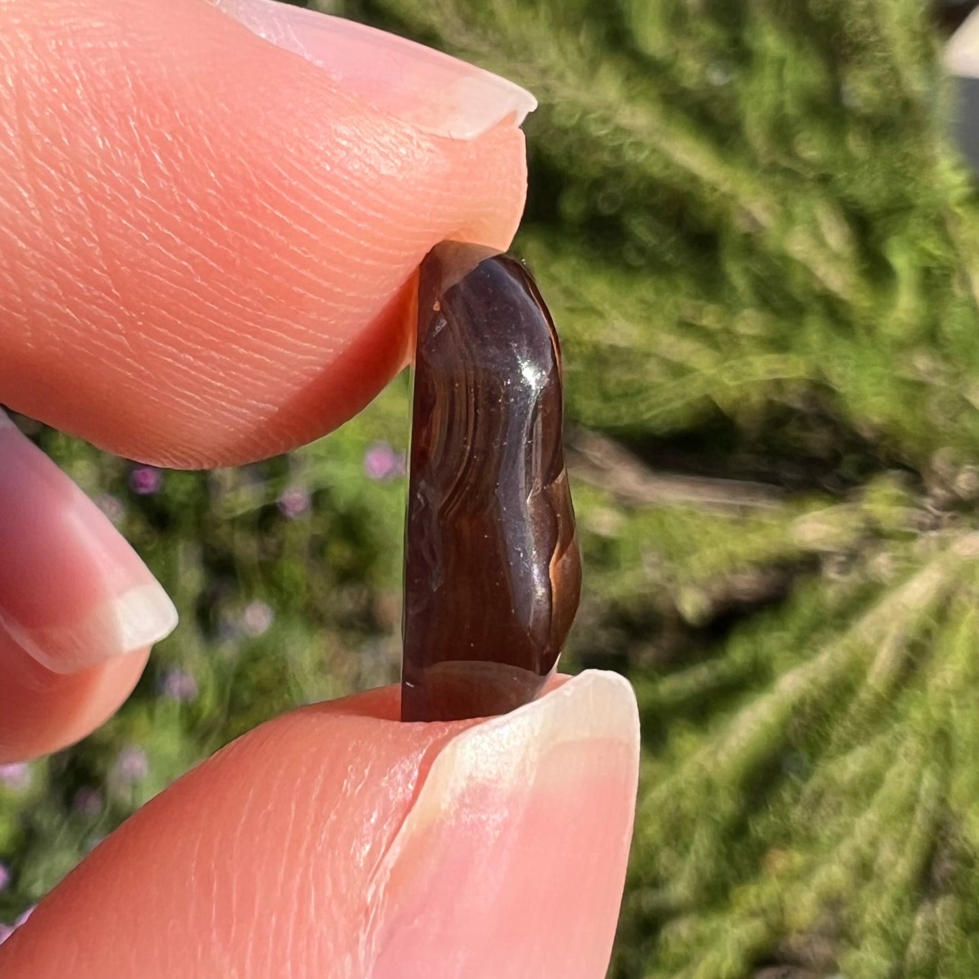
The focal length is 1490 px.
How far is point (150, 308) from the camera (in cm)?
6.3
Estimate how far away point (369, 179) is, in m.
0.06
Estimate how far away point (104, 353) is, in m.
0.06
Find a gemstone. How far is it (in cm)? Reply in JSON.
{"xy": [484, 494], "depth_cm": 5.6}
